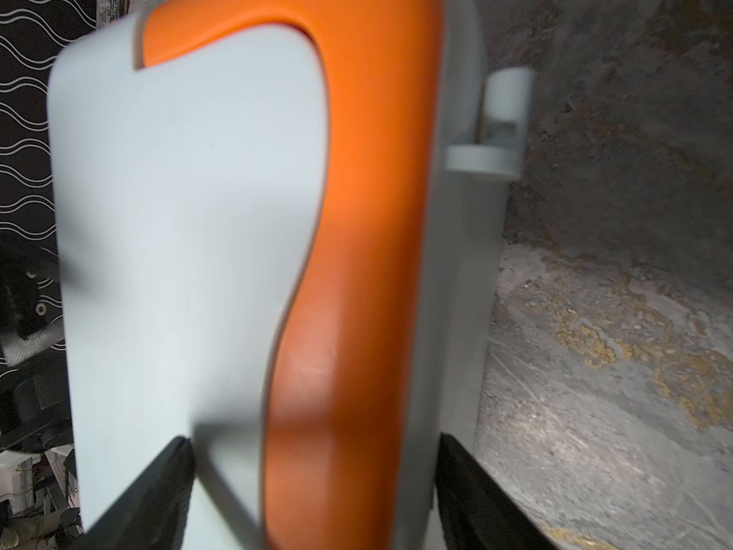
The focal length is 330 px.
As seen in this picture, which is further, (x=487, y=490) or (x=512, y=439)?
(x=512, y=439)

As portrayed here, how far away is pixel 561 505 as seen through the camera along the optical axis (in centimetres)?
19.1

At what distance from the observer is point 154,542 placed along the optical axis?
0.070 meters

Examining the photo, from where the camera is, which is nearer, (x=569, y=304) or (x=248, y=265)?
(x=248, y=265)

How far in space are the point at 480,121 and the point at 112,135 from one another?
0.101m

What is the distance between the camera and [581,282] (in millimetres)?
177

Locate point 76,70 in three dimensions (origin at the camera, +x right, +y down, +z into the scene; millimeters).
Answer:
(-96, -63, 94)

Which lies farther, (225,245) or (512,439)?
(512,439)

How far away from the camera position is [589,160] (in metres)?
0.170

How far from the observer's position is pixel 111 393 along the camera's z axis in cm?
11.1

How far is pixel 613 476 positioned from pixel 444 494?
0.435 feet

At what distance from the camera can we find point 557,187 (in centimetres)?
17.7

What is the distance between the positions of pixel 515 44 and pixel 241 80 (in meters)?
0.169

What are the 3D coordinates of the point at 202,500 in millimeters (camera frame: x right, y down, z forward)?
(-48, 60, 89)

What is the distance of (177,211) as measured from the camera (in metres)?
0.076

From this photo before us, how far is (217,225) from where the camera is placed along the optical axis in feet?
0.230

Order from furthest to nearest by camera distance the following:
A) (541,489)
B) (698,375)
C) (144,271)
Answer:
1. (541,489)
2. (698,375)
3. (144,271)

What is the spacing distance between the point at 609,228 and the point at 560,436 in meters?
0.100

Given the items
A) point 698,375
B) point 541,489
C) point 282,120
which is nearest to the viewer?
point 282,120

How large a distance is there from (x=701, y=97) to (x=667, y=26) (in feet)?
0.101

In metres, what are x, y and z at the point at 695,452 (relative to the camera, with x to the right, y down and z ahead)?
(0.138, 0.070, 0.165)

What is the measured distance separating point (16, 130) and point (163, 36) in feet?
1.979

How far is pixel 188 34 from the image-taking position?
0.223ft
